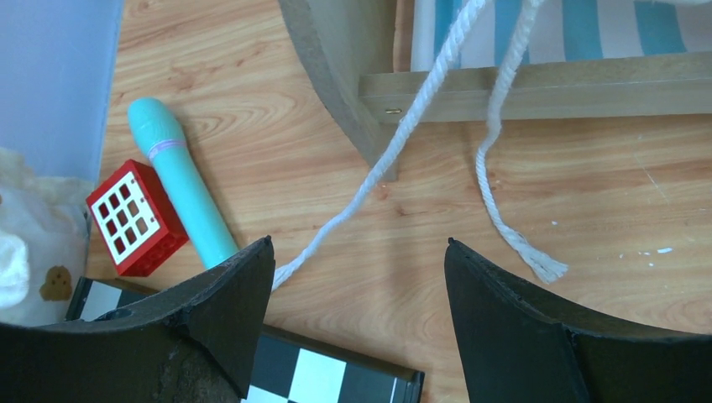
Depth of pixel (x=494, y=353) from the viewer? Answer in a sentence.
Its depth is about 9.5 centimeters.
Let me know the depth of pixel (x=592, y=63). Answer in a sentence.
It's 16.8 centimeters away.
distance camera pixel (x=680, y=28)
Answer in a sentence.
It's 19.9 centimeters away.
distance from pixel (x=191, y=196) to pixel (x=680, y=28)? Tell me briefly.
Around 36.5 centimeters, point to point.
Could you estimate how far pixel (x=128, y=89) is from the camera? Answer in a sentence.
That's 42.3 centimeters.
Guess how far pixel (x=368, y=112) is from the lens. Tell me briefly.
21.6 centimeters or so.
i need the depth for pixel (x=138, y=192)
Tell me briefly.
Somewhere near 34.0 centimeters.
how far apart pixel (x=138, y=192) and pixel (x=592, y=63)
Tell me briefly.
Roughly 36.7 centimeters.
